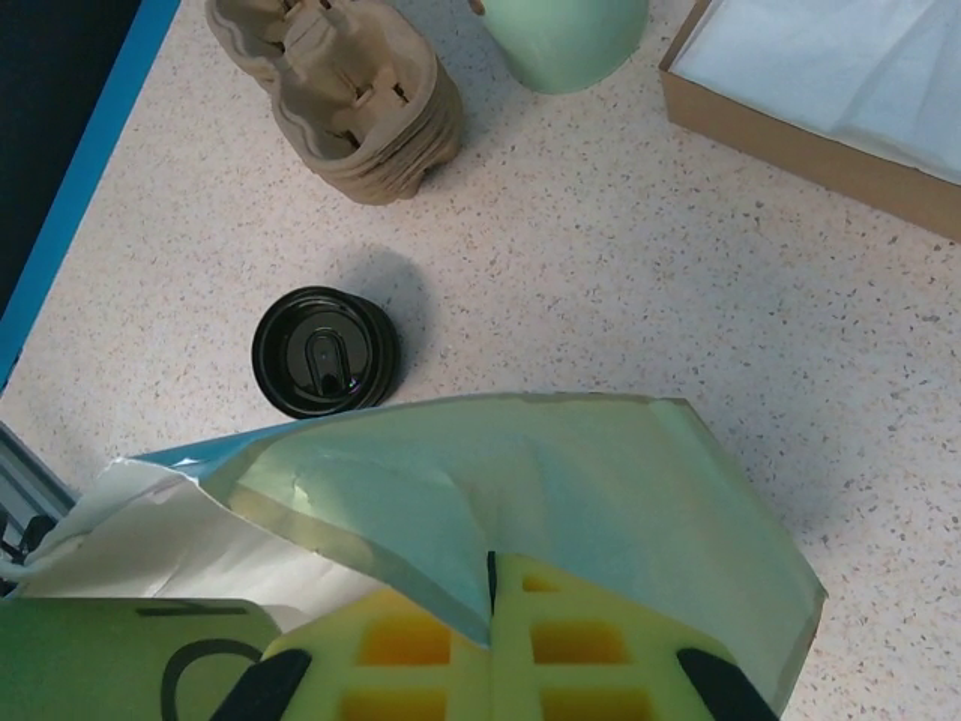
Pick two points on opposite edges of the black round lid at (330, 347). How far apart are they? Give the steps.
Real size ≈ 9.7 cm
Opposite edges: (254, 363), (397, 335)
Apparent size = sqrt((397 - 254)^2 + (363 - 335)^2) = 146 px
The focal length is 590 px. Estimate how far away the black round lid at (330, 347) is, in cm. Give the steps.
Depth = focal length * real size / apparent size = 590 * 9.7 / 146 = 39.2 cm
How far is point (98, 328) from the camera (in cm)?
57.1
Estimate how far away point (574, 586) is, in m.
0.078
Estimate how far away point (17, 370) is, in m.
0.614
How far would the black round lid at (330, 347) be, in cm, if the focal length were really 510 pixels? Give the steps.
Depth = focal length * real size / apparent size = 510 * 9.7 / 146 = 33.9 cm
